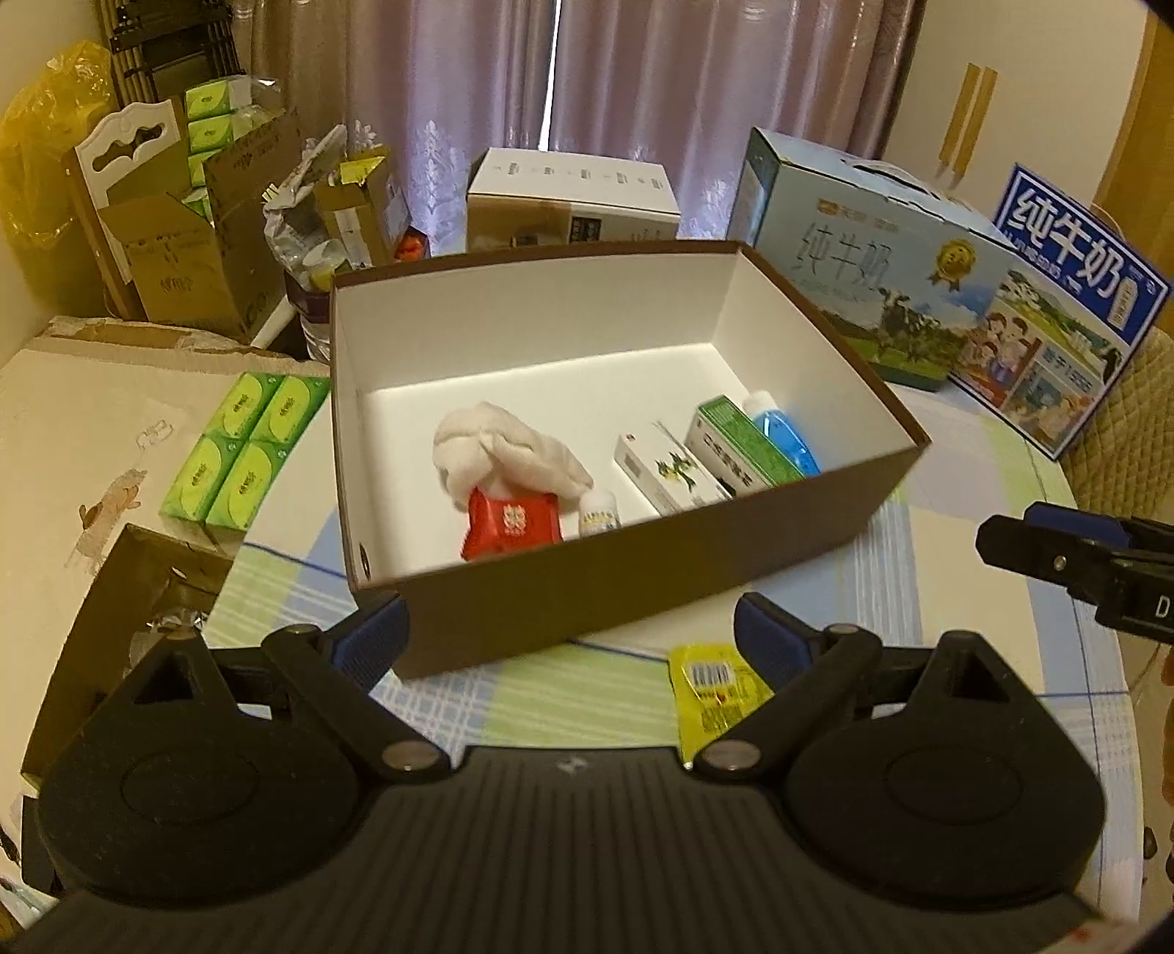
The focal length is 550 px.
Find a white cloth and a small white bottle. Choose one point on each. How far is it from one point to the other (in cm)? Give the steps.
White cloth: at (483, 445), depth ~ 33.8 cm
Small white bottle: at (596, 505), depth ~ 35.2 cm
Offset in the image plane ~ 8.1 cm
Depth offset = 35.2 - 33.8 = 1.4 cm
Total distance = sqrt(offset in the image plane**2 + depth offset**2) = sqrt(8.1**2 + 1.4**2) = 8.2 cm
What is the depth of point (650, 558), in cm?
26.2
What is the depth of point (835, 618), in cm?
34.1
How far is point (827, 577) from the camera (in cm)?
36.2
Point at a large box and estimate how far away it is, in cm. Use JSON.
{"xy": [588, 343], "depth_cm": 46.9}
